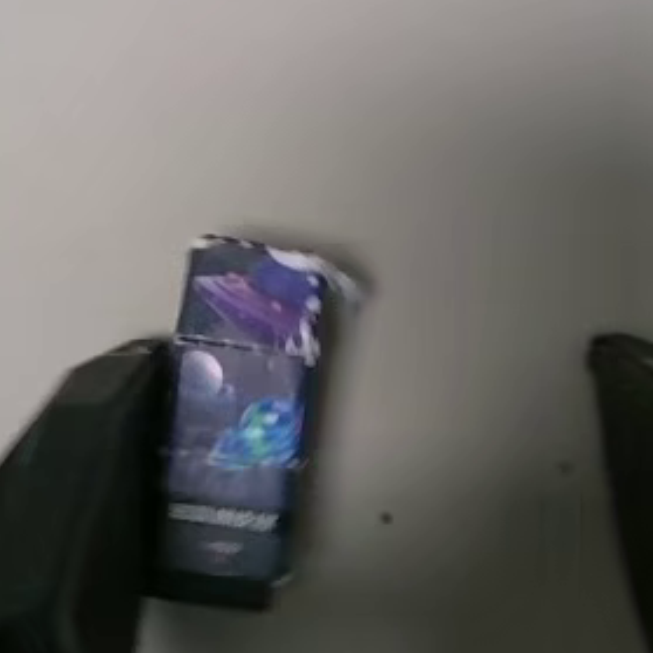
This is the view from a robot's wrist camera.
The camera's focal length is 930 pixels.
Camera-to-small dark block range?
roughly 10.8 cm
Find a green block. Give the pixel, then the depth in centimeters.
There isn't a green block in this view.
